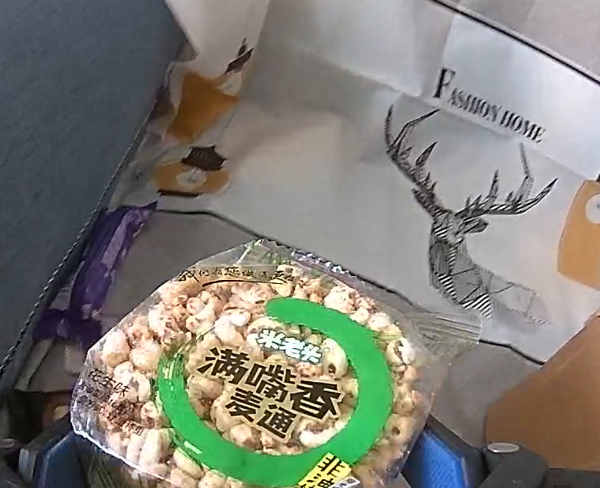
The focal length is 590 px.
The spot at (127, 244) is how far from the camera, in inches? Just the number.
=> 14.1
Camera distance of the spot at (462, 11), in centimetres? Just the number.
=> 47.8
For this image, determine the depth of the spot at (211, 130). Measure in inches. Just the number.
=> 19.1
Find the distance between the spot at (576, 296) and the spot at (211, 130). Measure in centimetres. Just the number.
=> 37.3
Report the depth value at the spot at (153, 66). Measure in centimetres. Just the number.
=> 35.7
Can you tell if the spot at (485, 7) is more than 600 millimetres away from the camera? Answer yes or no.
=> no
